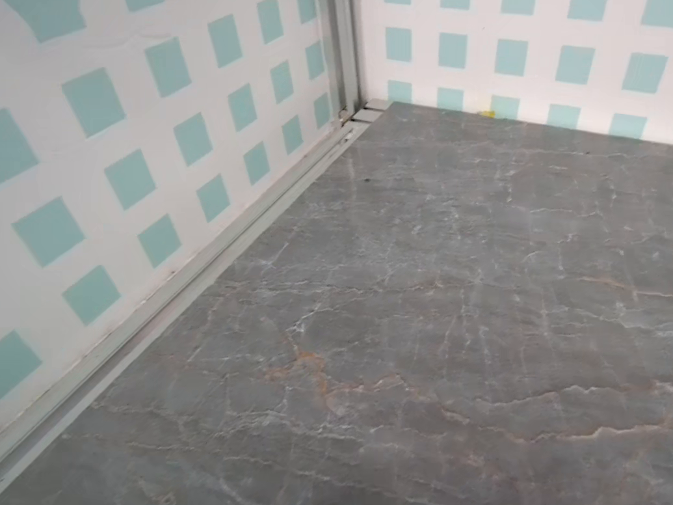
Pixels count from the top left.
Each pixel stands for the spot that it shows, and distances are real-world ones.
Please compute the straight-line distance between pixel <155, 275> and pixel <630, 435>. -> 0.332 m
Tell me if pixel <603, 169> is farther away than pixel <359, 280>. -> yep
What distance is pixel <528, 69> from the camera at? -> 0.416 m
